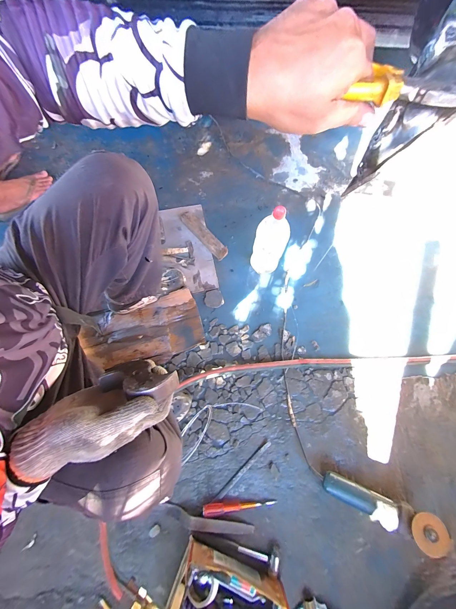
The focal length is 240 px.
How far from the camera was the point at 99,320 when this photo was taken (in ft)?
2.64

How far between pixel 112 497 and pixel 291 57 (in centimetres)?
46.6

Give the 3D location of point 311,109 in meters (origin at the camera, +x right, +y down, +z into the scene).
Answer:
(0.075, -0.175, 0.218)

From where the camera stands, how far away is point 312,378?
2.511 ft

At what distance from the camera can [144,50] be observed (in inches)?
8.11

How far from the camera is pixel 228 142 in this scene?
3.525ft

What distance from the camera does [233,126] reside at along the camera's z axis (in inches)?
43.98

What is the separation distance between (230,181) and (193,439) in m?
0.95

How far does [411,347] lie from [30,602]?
1288 mm

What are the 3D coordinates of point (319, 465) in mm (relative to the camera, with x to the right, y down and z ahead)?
(260, 457, 691)

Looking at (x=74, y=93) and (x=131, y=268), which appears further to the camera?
(x=131, y=268)

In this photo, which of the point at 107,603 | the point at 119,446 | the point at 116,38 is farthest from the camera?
the point at 107,603

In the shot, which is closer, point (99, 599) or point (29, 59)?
point (29, 59)

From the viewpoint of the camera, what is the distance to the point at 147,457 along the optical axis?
29.7 cm

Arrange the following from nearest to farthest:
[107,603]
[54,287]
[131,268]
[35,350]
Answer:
[35,350] → [54,287] → [131,268] → [107,603]

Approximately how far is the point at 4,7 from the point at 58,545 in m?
1.02

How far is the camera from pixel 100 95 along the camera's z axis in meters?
0.23

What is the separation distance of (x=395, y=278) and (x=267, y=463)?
2.607 feet

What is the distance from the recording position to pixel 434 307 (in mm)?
854

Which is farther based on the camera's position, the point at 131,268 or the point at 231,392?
the point at 231,392

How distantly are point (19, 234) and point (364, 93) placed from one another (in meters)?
0.52

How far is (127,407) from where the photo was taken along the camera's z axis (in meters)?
0.28

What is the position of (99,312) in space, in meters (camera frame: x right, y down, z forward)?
(-0.429, 0.026, 0.811)
